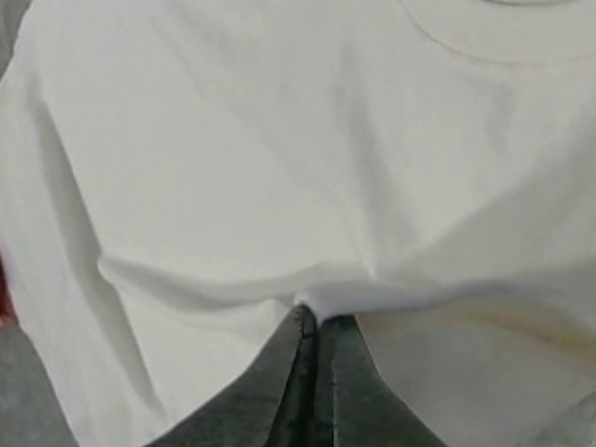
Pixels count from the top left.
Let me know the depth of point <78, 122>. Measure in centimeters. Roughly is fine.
59 cm
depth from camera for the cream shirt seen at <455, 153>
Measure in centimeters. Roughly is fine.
32 cm
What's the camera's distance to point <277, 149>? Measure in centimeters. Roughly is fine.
41 cm
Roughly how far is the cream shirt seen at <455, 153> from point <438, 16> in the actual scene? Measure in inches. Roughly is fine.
2 in
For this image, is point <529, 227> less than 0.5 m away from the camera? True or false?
true
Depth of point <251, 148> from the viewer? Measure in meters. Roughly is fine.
0.43 m
